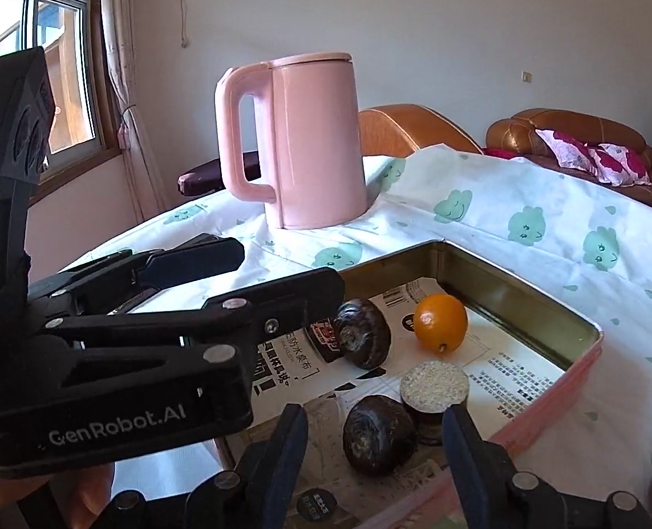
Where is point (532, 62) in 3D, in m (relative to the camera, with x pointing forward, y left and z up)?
(2.157, -1.570, 1.757)

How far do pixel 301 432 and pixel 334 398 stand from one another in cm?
9.5

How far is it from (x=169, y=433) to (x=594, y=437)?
0.663ft

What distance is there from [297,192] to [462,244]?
0.20 m

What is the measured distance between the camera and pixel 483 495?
0.06m

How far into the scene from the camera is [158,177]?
1.93 metres

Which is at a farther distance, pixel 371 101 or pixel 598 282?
pixel 371 101

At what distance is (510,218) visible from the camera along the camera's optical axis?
365mm

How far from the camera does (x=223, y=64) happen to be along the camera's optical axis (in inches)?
77.07

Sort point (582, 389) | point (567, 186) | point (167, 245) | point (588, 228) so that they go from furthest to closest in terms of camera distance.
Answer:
point (167, 245), point (567, 186), point (588, 228), point (582, 389)

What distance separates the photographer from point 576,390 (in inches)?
5.64

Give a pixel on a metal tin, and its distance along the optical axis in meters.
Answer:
(557,304), 0.172 meters

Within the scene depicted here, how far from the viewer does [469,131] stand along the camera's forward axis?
239.6 centimetres

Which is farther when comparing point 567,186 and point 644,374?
point 567,186

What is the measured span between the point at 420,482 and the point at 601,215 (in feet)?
1.15

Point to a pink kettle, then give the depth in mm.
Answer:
(300, 147), 389 mm

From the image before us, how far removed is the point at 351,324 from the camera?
0.682 ft

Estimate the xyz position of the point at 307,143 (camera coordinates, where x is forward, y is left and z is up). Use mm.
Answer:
(388, 24, 140)

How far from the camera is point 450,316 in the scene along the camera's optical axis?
0.663ft
